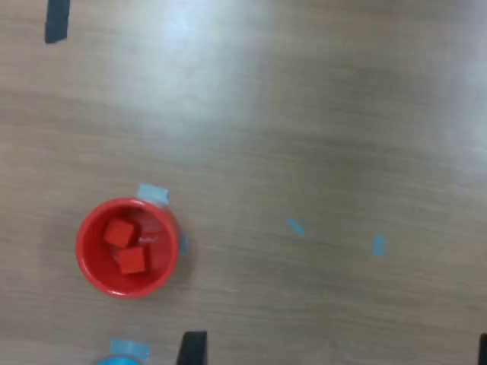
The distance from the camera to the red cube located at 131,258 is 0.481 m.
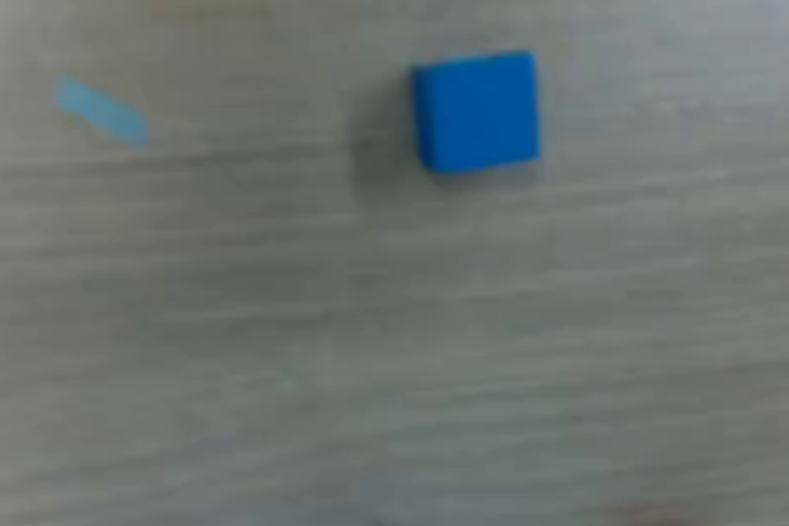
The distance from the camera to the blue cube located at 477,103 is 0.250 m.
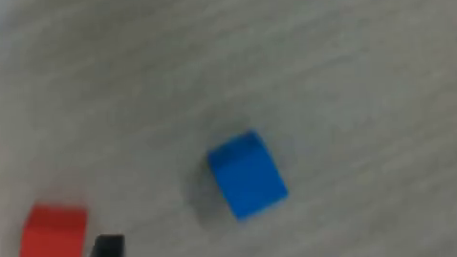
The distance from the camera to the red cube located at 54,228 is 0.252 m.
